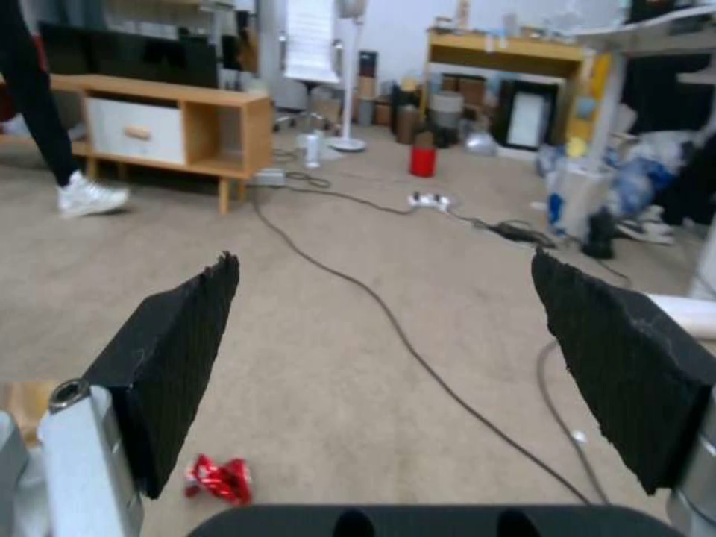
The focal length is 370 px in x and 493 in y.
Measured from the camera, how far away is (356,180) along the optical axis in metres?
2.261

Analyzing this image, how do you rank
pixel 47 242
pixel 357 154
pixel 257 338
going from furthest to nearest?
pixel 357 154, pixel 47 242, pixel 257 338

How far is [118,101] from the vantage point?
1.590 metres

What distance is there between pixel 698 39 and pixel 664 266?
0.719 m

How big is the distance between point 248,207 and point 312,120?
1927mm

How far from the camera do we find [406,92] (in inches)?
137.37

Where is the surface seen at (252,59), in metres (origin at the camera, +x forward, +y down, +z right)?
(3.360, -1.453, -1.003)

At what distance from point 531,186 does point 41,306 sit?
264.2 centimetres

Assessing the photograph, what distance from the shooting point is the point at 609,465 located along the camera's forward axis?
30.21 inches

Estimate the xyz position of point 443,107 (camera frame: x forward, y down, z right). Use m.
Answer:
(3.374, -1.116, 0.770)

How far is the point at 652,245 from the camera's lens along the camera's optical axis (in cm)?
185.9

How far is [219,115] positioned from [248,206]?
0.374m

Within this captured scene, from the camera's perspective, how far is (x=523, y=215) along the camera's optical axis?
2.030m

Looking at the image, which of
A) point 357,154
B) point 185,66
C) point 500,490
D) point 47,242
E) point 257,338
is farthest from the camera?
point 357,154

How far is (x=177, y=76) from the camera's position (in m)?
1.777

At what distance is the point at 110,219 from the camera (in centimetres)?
150.4

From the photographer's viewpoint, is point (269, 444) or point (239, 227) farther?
point (239, 227)

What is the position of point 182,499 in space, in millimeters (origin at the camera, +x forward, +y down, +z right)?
(631, 304, -312)

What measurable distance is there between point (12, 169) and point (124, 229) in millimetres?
960

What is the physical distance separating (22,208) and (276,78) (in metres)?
3.152

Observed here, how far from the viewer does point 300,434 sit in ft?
2.501

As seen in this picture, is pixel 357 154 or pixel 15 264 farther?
pixel 357 154

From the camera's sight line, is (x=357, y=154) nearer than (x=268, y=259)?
No
